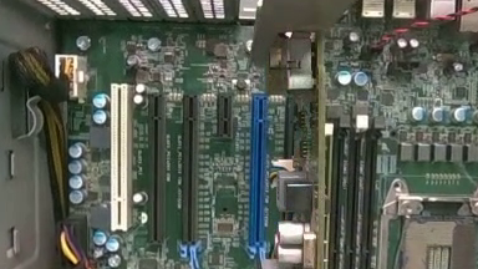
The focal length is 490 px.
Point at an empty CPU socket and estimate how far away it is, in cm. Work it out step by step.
Position in the image: (437, 263)
Endpoints: (402, 261), (476, 264)
Size in pixels = sqrt((476 - 402)^2 + (264 - 261)^2) = 74 px
Physical size ≈ 4.8 cm
Distance from the camera = focal length * physical size / size in pixels = 490 * 4.8 / 74 = 31.8 cm
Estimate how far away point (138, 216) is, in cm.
30.0
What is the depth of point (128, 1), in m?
0.24
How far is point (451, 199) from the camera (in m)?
0.30
